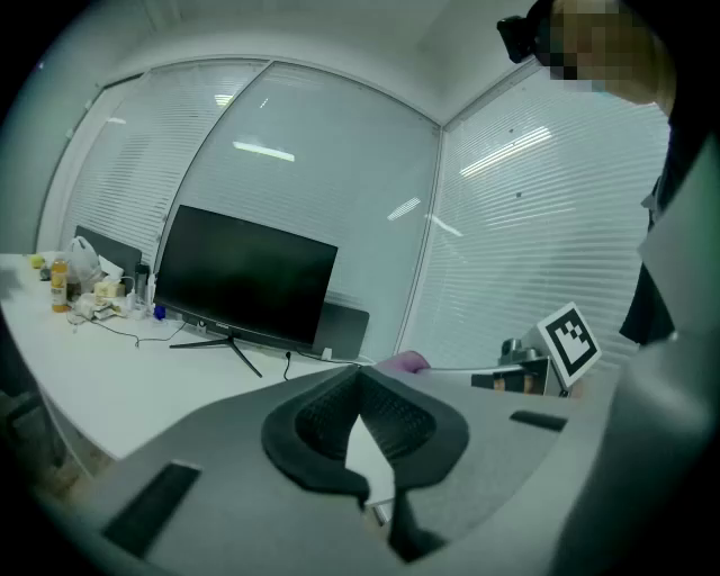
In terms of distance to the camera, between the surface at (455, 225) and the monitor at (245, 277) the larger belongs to the surface at (455, 225).
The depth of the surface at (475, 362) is 49.6 cm.
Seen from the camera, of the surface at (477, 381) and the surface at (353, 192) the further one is the surface at (353, 192).
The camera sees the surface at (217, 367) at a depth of 40.4 cm.
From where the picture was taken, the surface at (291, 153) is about 65.3 cm away.
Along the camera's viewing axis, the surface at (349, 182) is 74.5 cm out.
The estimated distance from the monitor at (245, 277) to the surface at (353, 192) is 60.3 cm.
